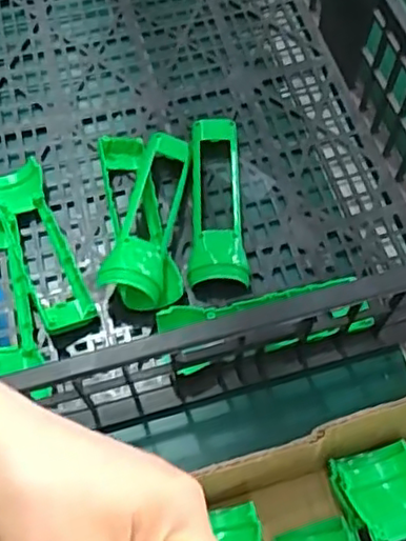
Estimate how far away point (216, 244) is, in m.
0.551
